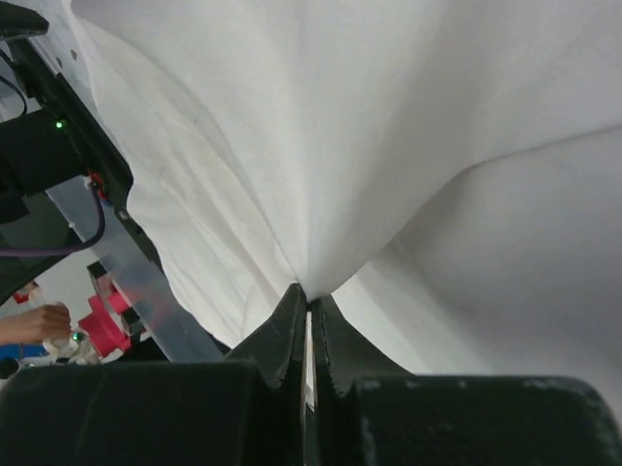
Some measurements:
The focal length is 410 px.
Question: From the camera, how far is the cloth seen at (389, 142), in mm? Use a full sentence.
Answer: In this image, the depth of the cloth seen at (389, 142) is roughly 116 mm.

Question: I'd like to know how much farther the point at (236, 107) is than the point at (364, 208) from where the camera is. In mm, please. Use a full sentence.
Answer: The extra depth of the point at (236, 107) over the point at (364, 208) is 31 mm.

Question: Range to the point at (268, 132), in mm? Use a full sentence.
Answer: The distance between the lens and the point at (268, 132) is 152 mm.

